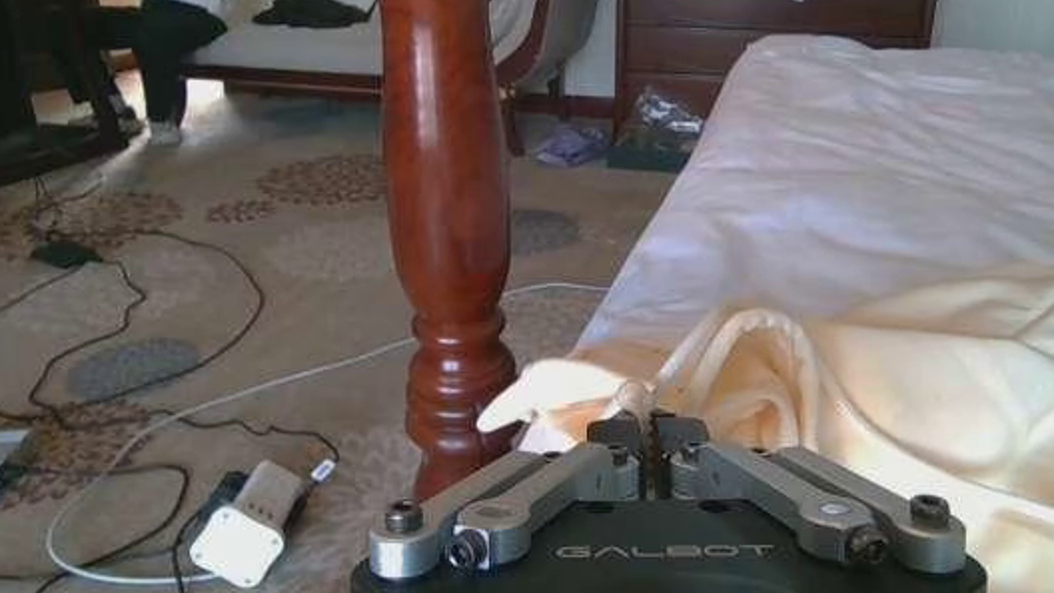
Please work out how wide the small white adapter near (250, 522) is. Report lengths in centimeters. 9.5 cm.
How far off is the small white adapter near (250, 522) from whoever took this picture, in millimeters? 1043 mm.
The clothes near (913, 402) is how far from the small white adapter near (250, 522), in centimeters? 101.1 cm.
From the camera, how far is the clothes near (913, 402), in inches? 10.6 in.
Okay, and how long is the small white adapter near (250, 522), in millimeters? 174 mm.
